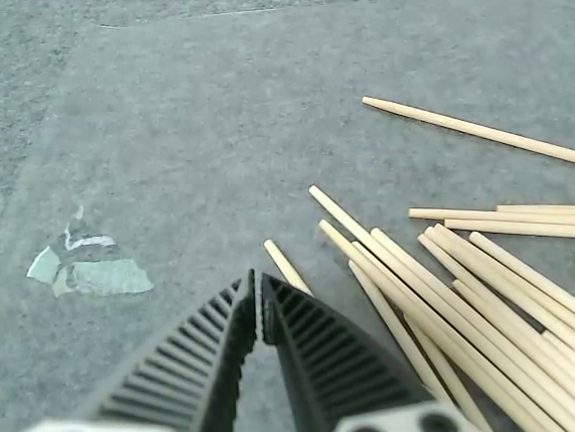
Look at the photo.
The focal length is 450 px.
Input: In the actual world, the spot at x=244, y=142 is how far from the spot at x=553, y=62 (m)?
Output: My estimate is 0.19 m.
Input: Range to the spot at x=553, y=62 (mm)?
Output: It's about 275 mm away.
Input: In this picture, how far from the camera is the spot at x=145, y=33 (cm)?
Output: Somewhere near 34 cm.
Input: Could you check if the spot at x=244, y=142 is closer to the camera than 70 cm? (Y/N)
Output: Y
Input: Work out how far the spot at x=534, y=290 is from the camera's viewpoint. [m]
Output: Roughly 0.20 m from the viewpoint.
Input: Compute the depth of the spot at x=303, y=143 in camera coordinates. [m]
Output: Its depth is about 0.26 m.
